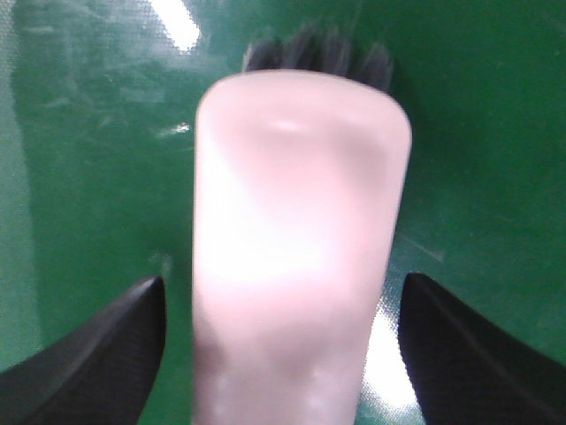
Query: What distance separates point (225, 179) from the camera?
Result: Estimated at 8.5 centimetres.
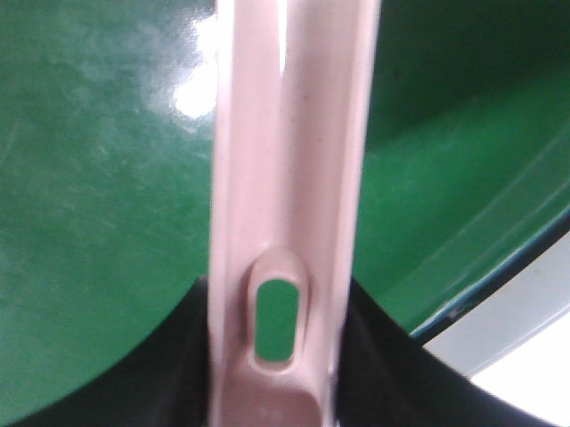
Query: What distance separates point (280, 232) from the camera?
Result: Estimated at 11.2 centimetres.
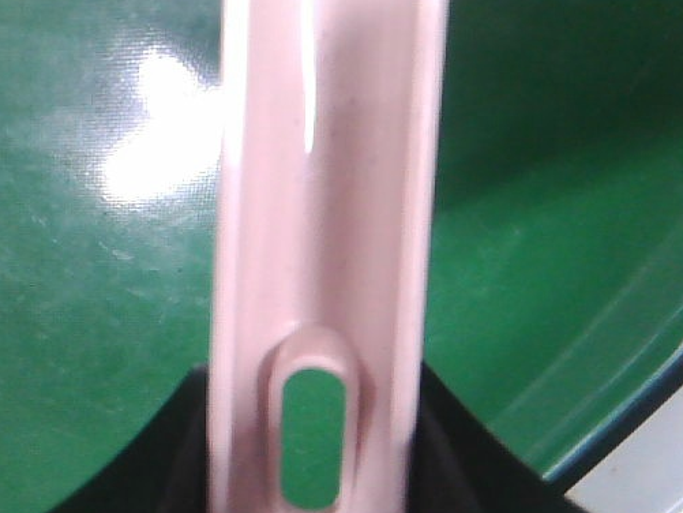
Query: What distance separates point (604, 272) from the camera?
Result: Estimated at 19.5 centimetres.
